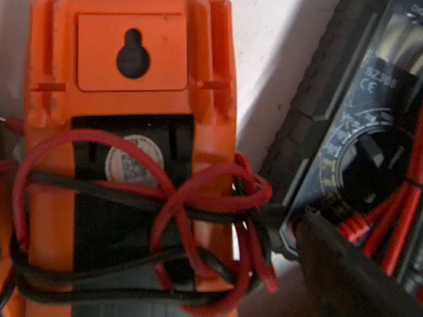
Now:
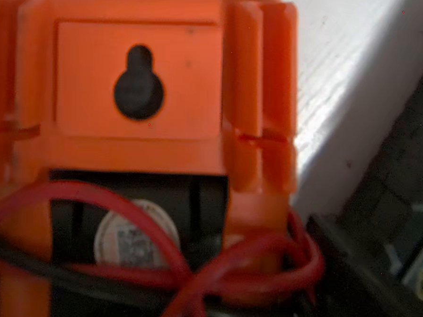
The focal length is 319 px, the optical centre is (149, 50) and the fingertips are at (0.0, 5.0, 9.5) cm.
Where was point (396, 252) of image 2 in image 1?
[306, 153]
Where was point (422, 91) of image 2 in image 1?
[320, 47]
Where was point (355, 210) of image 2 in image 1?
[283, 135]
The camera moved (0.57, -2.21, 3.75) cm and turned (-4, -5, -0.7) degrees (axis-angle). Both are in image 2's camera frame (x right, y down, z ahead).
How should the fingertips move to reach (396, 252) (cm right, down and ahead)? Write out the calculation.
In image 1: (306, 153)
Lens distortion: small
Corrected for the turn = (306, 153) rotated by (4, 5, 0.7) degrees = (337, 135)
Shift in y = 135 - 252 = -117 px
Pixels from centre = 135 - 50 = 85 px
Depth = (focal length · move down - pixels from centre · move ahead) / shift = (319 · (-2.21) - 85 · 3.75) / (-117) = (-704.99 - 318.75) / (-117) = -1023.74 / (-117) = 8.7 cm
Right of the camera ≈ 6.8 cm
Down from the camera ≈ 5.2 cm
From the fingertips = (right, down, depth) - fingertips = (6.8, 5.2, 8.7) - (0.0, 5.0, 9.5) = (6.8, 0.2, -0.8) cm
Between the fingers? no
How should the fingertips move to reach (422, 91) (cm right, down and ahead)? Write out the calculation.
In image 1: (320, 47)
Lens distortion: small
Corrected for the turn = (320, 47) rotated by (4, 5, 0.7) degrees = (358, 26)
Shift in y = 26 - 91 = -65 px
Pixels from centre = 26 - 50 = -24 px
Depth = (focal length · move down - pixels from centre · move ahead) / shift = (319 · (-2.21) - (-24) · 3.75) / (-65) = (-704.99 - (-90)) / (-65) = -614.99 / (-65) = 9.5 cm
Right of the camera = (x - centre x) · depth / focal length = (422 - 149) · 9.5 / 319 = 8.1 cm
Down from the camera = (y - centre y) · depth / focal length = (91 - 50) · 9.5 / 319 = 1.2 cm
From the fingertips = (right, down, depth) - fingertips = (8.1, 1.2, 9.5) - (0.0, 5.0, 9.5) = (8.1, -3.8, 0.0) cm
Between the fingers? no
